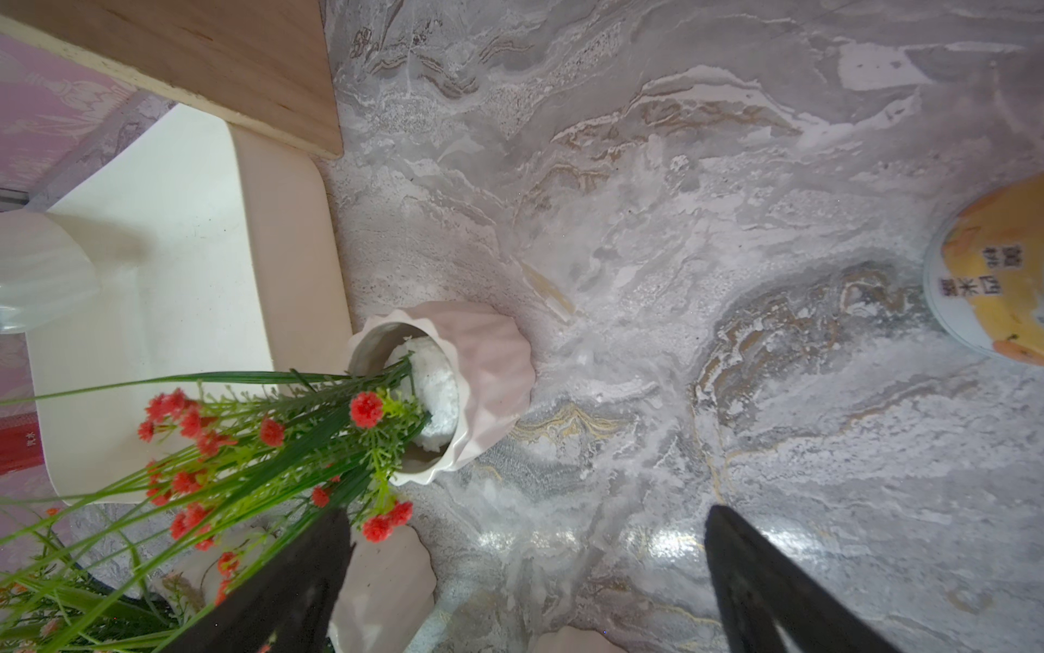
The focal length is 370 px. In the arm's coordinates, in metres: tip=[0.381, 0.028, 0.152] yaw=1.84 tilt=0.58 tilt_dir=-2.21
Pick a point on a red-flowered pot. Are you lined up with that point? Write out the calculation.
Red-flowered pot: at (479, 374)
Going straight down, the gripper lands at: (610, 405)
Error right in the picture ≈ -0.055 m
Error up in the picture ≈ 0.023 m
Picture right, in the arm's axes = (cos(yaw), sin(yaw)) = (cos(1.84), sin(1.84)) = (-0.266, 0.964)
Picture up, in the arm's axes = (-sin(yaw), cos(yaw)) = (-0.964, -0.266)
Move = error right × picture right + error up × picture up = -0.055 × (-0.266, 0.964) + 0.023 × (-0.964, -0.266) = (-0.008, -0.059) m
Goal = tip + move = (0.381, 0.028) + (-0.008, -0.059) = (0.373, -0.031) m
Length of the move = √((-0.008)² + (-0.059)²) = 0.060 m
Lined up (within 0.02 m)? 0.060 ≥ 0.02, so no
